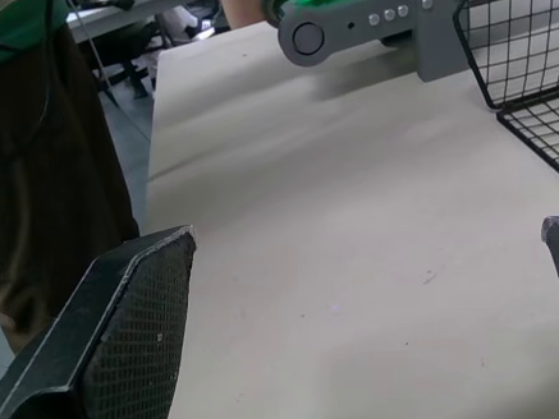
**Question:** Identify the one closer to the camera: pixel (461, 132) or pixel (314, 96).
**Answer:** pixel (461, 132)

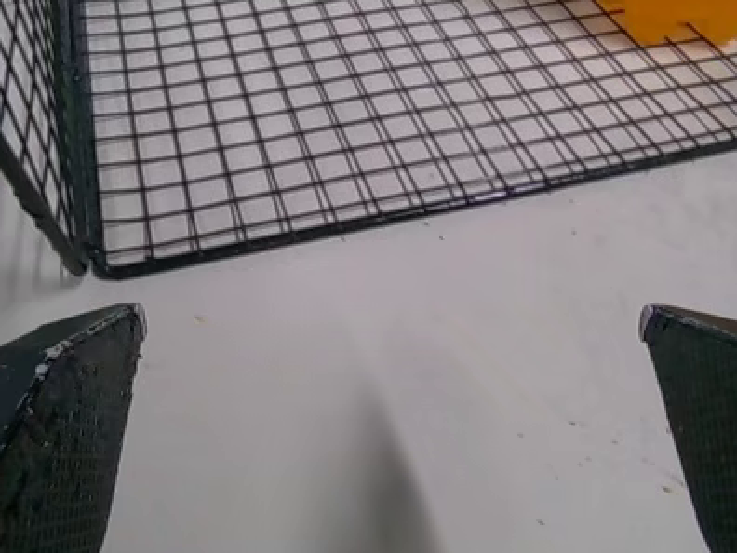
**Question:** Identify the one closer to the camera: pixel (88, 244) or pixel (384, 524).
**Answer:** pixel (384, 524)

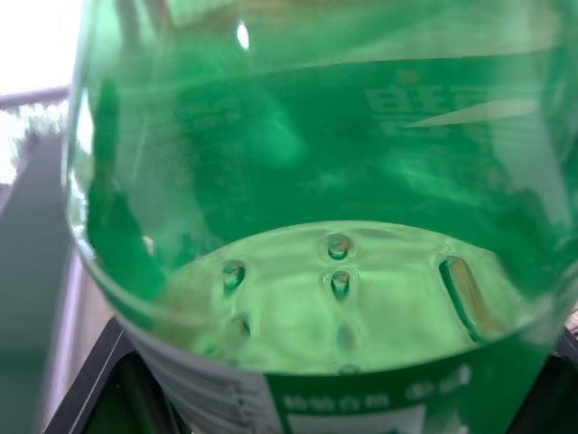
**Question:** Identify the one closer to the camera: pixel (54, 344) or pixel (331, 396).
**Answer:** pixel (331, 396)

